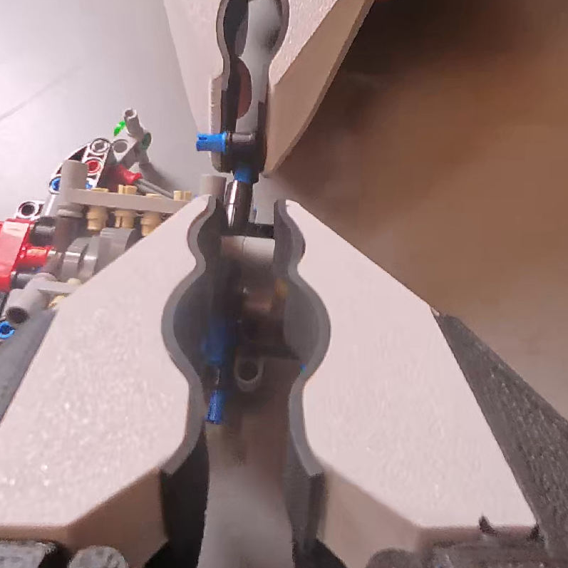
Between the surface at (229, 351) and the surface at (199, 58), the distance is 79 mm.
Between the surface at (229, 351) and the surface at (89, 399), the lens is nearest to the surface at (89, 399).
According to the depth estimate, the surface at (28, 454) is 71 mm from the camera.
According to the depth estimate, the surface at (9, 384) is 80 mm from the camera.
